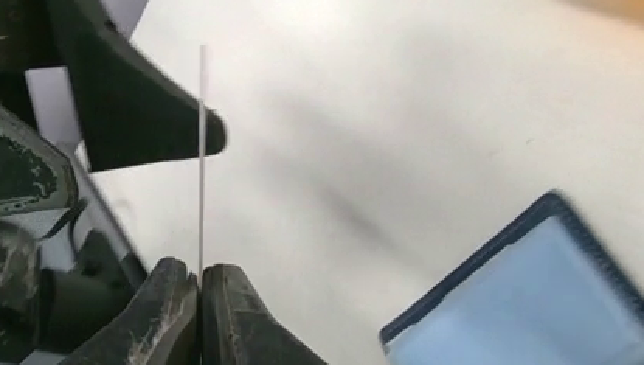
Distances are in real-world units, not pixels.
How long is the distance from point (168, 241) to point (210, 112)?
0.814 ft

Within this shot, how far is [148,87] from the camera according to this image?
0.899 ft

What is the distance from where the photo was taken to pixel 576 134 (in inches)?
11.37

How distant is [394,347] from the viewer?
1.024 feet

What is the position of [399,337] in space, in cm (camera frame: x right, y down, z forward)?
(3.4, 7.1, 31.2)

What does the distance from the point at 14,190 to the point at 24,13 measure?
0.391ft

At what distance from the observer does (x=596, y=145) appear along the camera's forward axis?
0.28 metres

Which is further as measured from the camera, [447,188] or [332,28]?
[332,28]

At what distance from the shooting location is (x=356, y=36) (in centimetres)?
40.9

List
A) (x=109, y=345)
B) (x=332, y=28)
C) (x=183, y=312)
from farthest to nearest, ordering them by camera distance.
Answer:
(x=332, y=28), (x=183, y=312), (x=109, y=345)

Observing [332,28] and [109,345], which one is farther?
[332,28]

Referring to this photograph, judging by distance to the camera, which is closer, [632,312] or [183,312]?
[183,312]

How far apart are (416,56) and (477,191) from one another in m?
0.09

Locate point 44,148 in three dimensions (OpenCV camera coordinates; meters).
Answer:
(-0.083, -0.010, 0.190)

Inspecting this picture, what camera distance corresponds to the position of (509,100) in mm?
317

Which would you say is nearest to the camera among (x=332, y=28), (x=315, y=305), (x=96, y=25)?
(x=96, y=25)

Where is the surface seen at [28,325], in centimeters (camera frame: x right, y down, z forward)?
(-19.2, 9.4, 41.3)

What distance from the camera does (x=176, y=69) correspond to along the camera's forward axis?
0.57 meters

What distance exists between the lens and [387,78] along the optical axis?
0.38 meters

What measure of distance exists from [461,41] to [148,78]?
0.16 metres

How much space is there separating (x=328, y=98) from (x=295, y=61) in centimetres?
5.2

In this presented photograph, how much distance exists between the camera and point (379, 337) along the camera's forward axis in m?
0.33

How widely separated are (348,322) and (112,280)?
238 millimetres
